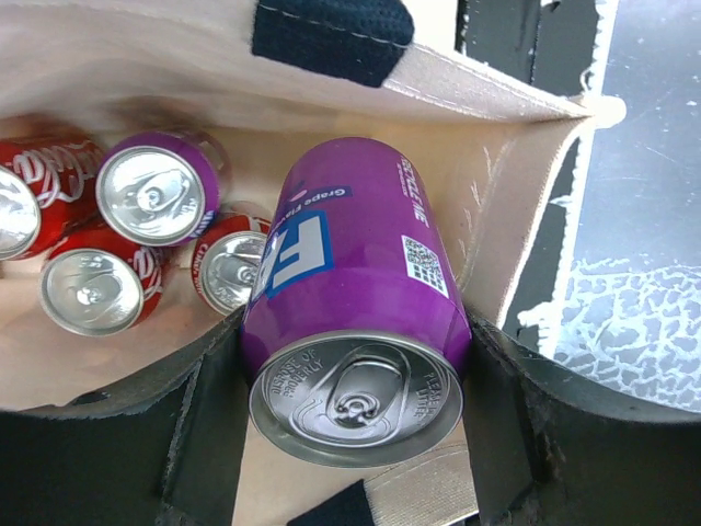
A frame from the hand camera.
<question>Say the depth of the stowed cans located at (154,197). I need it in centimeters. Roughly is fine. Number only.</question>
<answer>23</answer>
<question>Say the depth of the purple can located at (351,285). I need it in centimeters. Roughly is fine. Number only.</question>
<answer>10</answer>
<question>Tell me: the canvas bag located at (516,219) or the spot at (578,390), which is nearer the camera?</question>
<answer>spot at (578,390)</answer>
